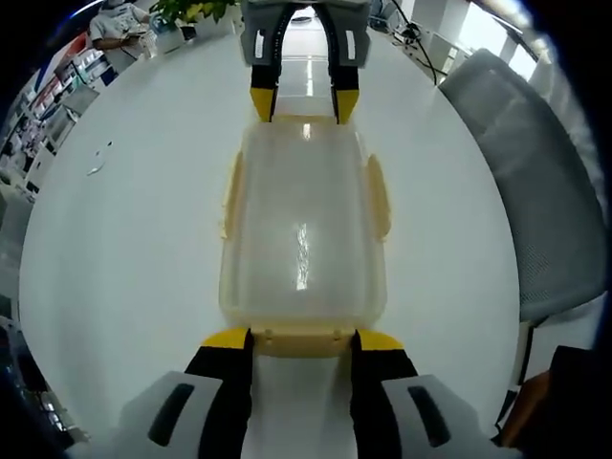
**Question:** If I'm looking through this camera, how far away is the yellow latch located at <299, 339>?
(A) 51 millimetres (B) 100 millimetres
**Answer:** (B) 100 millimetres

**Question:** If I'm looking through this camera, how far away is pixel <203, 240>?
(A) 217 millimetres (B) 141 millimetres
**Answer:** (B) 141 millimetres

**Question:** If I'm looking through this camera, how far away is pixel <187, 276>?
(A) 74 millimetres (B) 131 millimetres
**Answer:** (B) 131 millimetres

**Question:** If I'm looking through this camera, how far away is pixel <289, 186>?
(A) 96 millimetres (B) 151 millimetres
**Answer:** (B) 151 millimetres

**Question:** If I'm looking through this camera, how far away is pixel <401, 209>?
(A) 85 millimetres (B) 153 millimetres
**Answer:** (B) 153 millimetres

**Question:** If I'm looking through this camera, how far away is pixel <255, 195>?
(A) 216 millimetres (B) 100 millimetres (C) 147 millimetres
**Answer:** (C) 147 millimetres

